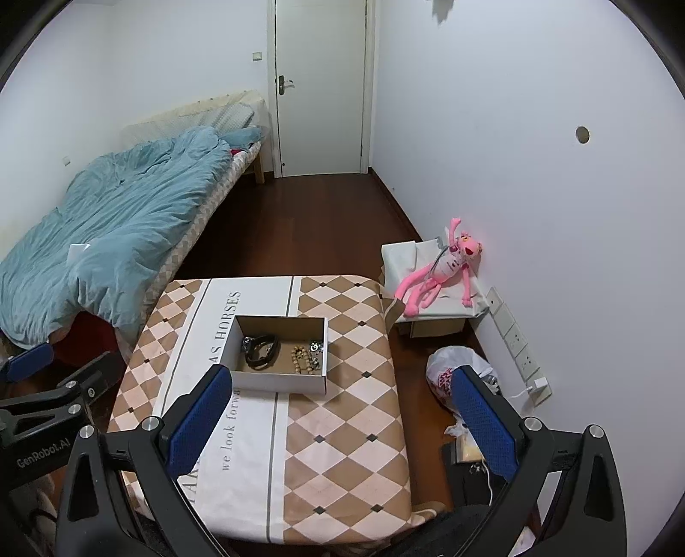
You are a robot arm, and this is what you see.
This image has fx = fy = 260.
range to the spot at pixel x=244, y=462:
33.6 centimeters
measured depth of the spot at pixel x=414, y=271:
109.9 centimeters
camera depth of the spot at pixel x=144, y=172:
130.5 centimeters
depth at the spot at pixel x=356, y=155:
236.0 centimeters
